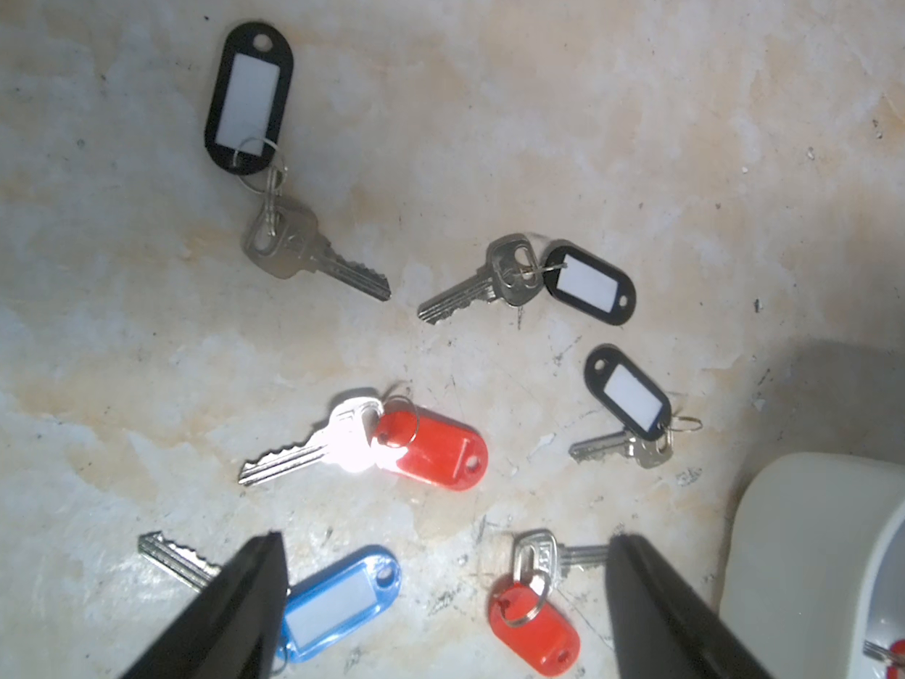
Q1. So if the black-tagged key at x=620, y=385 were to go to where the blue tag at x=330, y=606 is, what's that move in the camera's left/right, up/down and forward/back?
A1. left 115 millimetres; down 66 millimetres; back 38 millimetres

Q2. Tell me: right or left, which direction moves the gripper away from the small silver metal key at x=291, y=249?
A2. right

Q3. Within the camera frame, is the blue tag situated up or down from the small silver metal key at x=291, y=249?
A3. down

